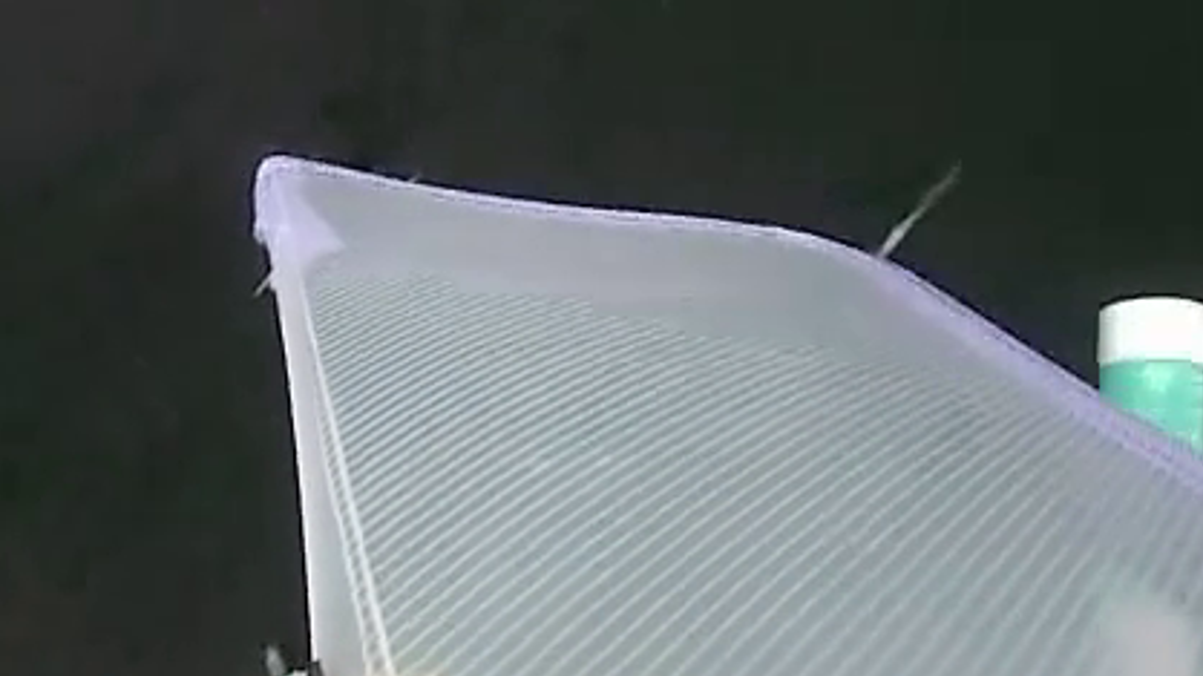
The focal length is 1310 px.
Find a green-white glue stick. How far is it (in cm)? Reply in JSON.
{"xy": [1155, 340], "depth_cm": 25.1}
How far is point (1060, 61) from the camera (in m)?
0.277
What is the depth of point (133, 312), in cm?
27.7
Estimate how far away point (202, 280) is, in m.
0.277
